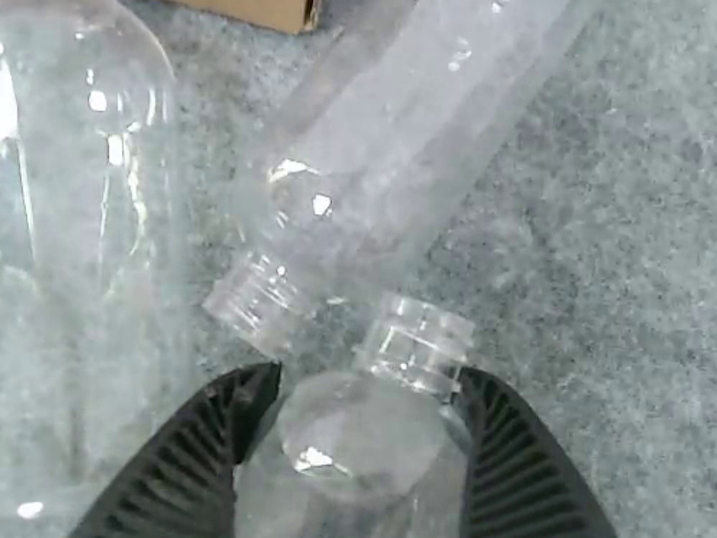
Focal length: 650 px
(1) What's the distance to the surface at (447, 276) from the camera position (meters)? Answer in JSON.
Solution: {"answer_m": 0.156}
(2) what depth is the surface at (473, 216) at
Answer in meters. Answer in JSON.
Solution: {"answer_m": 0.160}
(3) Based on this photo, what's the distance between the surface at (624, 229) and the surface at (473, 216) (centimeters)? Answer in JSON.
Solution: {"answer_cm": 4.1}
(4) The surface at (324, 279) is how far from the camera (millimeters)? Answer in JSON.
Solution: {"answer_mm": 149}
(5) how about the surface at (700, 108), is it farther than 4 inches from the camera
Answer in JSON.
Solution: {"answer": true}
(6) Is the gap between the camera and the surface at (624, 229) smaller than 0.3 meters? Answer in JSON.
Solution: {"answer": true}
